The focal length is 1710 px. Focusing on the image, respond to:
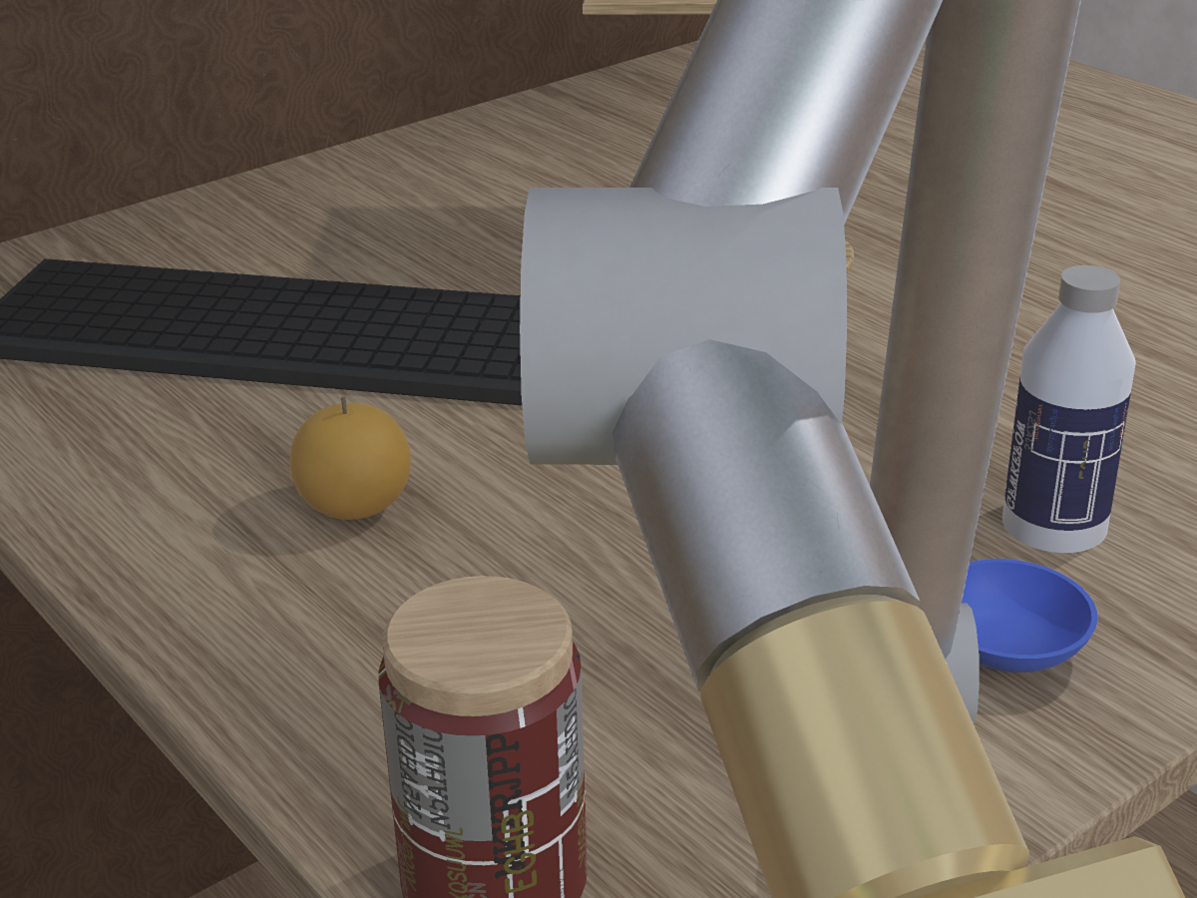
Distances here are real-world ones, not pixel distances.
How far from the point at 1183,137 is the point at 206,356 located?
2.816ft

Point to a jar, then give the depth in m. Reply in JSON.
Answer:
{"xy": [485, 742], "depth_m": 0.656}

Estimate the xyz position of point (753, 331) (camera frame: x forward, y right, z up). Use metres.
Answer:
(0.303, 0.027, 0.021)

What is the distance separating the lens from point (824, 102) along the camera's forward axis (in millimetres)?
321

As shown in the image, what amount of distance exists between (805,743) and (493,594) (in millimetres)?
435

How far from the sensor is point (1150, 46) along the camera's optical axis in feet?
5.15

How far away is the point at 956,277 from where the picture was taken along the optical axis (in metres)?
0.53

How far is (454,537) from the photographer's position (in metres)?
0.98

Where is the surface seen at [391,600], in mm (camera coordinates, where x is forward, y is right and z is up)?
(929, -112, -82)

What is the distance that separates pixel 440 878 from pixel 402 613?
111 mm

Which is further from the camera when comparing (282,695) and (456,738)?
(282,695)

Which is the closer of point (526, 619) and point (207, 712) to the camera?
point (526, 619)

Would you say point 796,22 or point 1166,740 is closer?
point 796,22

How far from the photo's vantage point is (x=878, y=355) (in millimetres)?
1152

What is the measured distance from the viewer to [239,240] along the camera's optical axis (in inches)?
52.25

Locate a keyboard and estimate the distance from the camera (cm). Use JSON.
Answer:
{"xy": [266, 329], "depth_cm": 116.3}

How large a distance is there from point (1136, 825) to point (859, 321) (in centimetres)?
47.3

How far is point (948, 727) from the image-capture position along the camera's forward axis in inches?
10.67

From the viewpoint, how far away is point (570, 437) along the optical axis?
31.6cm
